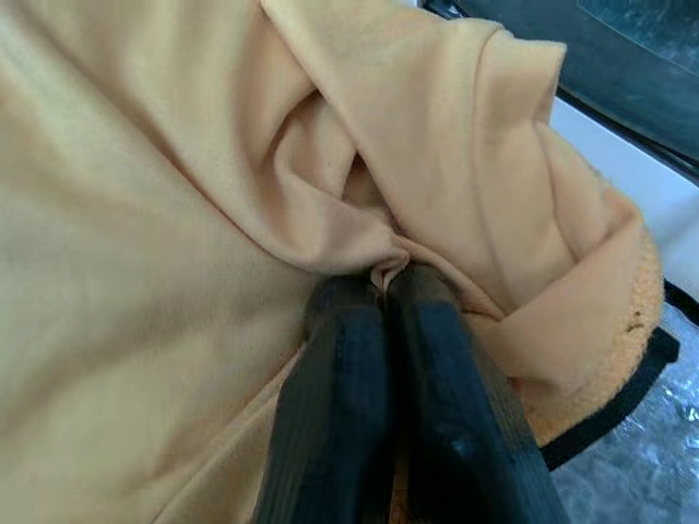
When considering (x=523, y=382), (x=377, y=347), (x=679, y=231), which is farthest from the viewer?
(x=679, y=231)

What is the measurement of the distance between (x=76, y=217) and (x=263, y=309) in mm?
42

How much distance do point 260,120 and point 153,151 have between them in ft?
0.07

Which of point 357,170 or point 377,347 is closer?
point 377,347

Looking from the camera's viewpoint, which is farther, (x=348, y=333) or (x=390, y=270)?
(x=390, y=270)

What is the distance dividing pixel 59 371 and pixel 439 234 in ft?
0.27

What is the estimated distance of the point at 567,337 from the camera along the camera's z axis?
3.22 inches

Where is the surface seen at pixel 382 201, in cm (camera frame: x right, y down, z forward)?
(0.6, -1.2, 9.8)

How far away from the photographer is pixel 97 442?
0.286 feet

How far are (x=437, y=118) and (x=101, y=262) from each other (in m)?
0.08

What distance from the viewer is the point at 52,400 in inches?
3.49

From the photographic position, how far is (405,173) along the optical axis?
3.72 inches

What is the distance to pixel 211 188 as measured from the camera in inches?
3.48

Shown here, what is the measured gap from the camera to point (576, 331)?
0.08 m

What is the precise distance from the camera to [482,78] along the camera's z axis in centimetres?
9.4

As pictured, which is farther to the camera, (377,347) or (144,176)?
(144,176)

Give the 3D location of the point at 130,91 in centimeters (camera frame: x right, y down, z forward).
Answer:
(-4.7, -3.5, 9.2)

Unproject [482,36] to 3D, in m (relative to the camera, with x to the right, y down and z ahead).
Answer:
(0.029, -0.049, 0.098)

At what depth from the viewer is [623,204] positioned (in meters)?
0.09

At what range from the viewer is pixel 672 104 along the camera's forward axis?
1.055ft

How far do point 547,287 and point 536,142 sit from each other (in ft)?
0.10

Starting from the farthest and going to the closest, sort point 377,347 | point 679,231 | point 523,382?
point 679,231 → point 523,382 → point 377,347

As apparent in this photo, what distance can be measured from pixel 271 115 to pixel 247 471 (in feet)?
0.24
